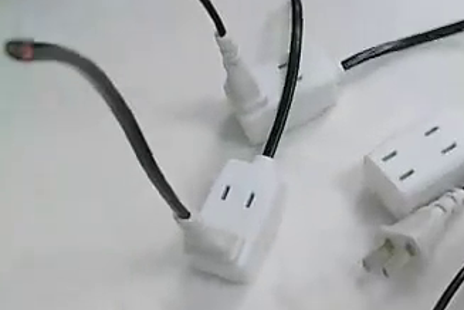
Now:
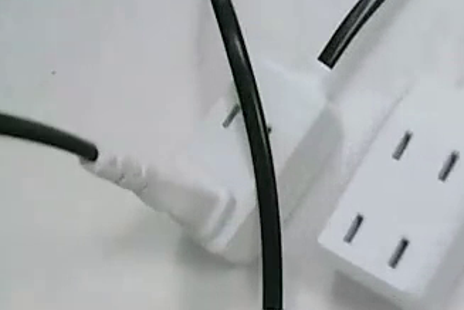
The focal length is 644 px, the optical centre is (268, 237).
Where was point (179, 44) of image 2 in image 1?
[233, 32]
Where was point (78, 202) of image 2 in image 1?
[140, 91]
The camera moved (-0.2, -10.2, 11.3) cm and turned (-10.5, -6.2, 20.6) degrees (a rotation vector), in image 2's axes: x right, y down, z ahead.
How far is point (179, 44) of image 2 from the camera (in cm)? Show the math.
In image 1: (233, 32)
Lens distortion: small
With the camera's turn undone = (233, 32) rotated by (10.5, 6.2, -20.6) degrees = (204, -88)
Disparity in y = -88 - 44 = -132 px
Pixels from centre = -88 - 237 = -325 px
Depth = (focal length * move down - pixels from centre * move ahead) / disparity = (644 * (-10.2) - (-325) * 11.3) / (-132) = (-6568.8 - (-3672.5)) / (-132) = -2896.3 / (-132) = 21.9 cm
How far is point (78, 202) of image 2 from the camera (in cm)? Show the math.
In image 1: (140, 91)
Lens distortion: small
With the camera's turn undone = (140, 91) rotated by (10.5, 6.2, -20.6) degrees = (139, 12)
Disparity in y = 12 - 202 = -190 px
Pixels from centre = 12 - 237 = -225 px
Depth = (focal length * move down - pixels from centre * move ahead) / disparity = (644 * (-10.2) - (-225) * 11.3) / (-190) = (-6568.8 - (-2542.5)) / (-190) = -4026.3 / (-190) = 21.2 cm
